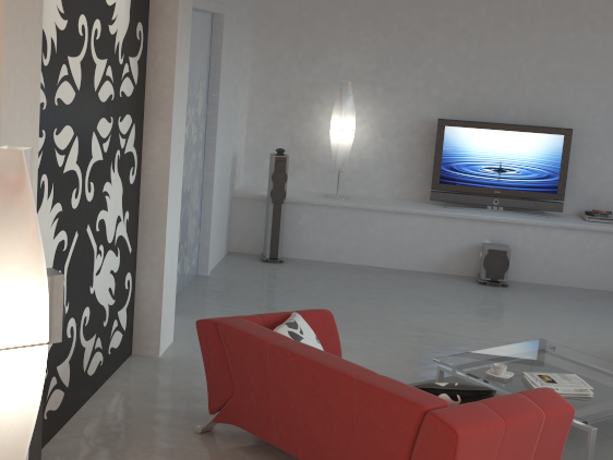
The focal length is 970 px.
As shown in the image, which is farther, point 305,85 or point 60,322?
point 305,85

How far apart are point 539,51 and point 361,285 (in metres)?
3.18

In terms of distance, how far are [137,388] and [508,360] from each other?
2409 millimetres

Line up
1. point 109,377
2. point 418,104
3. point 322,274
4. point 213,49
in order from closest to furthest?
point 109,377
point 213,49
point 322,274
point 418,104

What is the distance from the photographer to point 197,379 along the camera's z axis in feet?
21.0

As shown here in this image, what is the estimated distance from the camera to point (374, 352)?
7324 mm

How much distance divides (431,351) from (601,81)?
4282mm

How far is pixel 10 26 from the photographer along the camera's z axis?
368 centimetres

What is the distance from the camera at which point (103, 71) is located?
5500 millimetres

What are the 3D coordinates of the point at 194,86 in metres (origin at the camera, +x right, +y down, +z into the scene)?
(-0.97, -1.25, 8.34)

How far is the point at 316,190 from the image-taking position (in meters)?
10.8

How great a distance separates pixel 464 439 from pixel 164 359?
3108 millimetres

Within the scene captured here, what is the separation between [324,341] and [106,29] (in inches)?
87.0

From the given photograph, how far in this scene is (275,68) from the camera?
34.8 ft

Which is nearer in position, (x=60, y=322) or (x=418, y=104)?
(x=60, y=322)

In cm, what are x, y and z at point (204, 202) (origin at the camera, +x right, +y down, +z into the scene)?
(-97, -26, 912)

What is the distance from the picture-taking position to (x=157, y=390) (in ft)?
20.1

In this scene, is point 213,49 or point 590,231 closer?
point 213,49

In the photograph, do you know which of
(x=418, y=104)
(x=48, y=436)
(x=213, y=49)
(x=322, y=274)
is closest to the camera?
(x=48, y=436)

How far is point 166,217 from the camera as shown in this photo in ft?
21.6

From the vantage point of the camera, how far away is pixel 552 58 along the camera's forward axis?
10.3 m

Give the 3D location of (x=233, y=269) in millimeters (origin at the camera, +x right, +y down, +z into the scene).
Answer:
(-721, 394, 9574)

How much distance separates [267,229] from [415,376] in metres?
3.46
